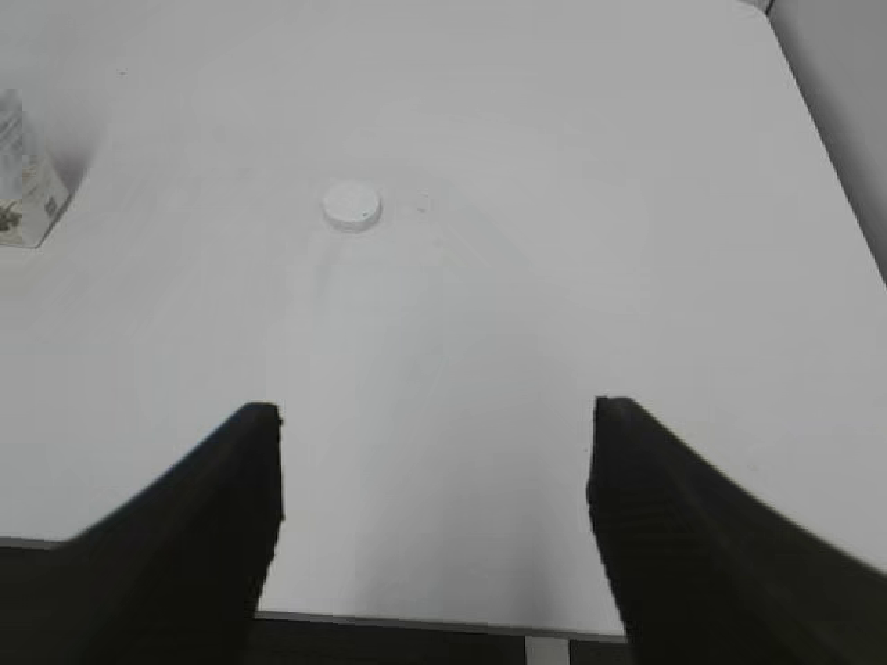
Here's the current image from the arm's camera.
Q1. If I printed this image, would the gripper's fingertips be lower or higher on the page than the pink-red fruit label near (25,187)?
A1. lower

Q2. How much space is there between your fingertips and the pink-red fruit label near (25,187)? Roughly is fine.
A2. about 0.40 m

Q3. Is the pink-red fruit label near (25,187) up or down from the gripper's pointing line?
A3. down

